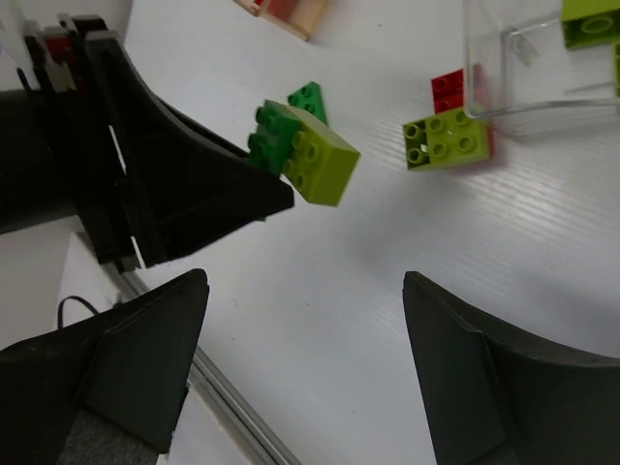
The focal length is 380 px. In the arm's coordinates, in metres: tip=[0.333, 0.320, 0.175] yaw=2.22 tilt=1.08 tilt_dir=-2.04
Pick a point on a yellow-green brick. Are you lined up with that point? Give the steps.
Yellow-green brick: pixel (592, 20)
Going straight down, the gripper lands at: (448, 265)
Error right in the image ≈ 0.088 m
Error up in the image ≈ 0.133 m
Image right, in the arm's axes = (cos(yaw), sin(yaw)) = (cos(2.22), sin(2.22)) = (-0.605, 0.797)
Image up, in the arm's axes = (-sin(yaw), cos(yaw)) = (-0.797, -0.605)
Move = error right · image right + error up · image up = 0.088 · (-0.605, 0.797) + 0.133 · (-0.797, -0.605) = (-0.159, -0.010) m
Target = tip + move = (0.333, 0.320) + (-0.159, -0.010) = (0.174, 0.310) m
Length of the move = √((-0.159)² + (-0.010)²) = 0.159 m
Lined up (within 0.02 m)? 0.159 ≥ 0.02, so no
